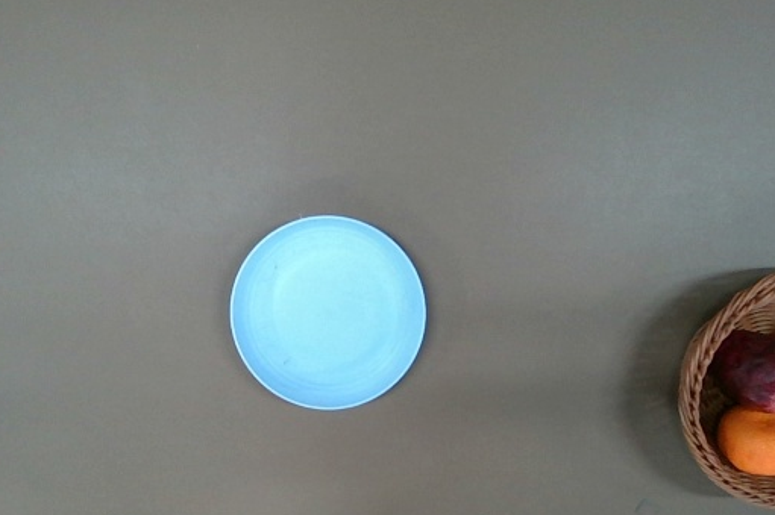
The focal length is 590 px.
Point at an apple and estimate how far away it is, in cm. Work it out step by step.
Pixel: (762, 370)
Endpoints: (752, 406), (773, 336)
Apparent span = sqrt((773 - 752)^2 + (406 - 336)^2) = 73 px
Actual span ≈ 6.9 cm
Distance = focal length * actual span / apparent span = 590 * 6.9 / 73 = 55.8 cm
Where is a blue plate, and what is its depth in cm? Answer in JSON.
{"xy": [328, 314], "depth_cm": 61.9}
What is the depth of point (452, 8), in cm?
57.1
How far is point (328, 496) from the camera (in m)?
0.658
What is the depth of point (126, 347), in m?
0.634
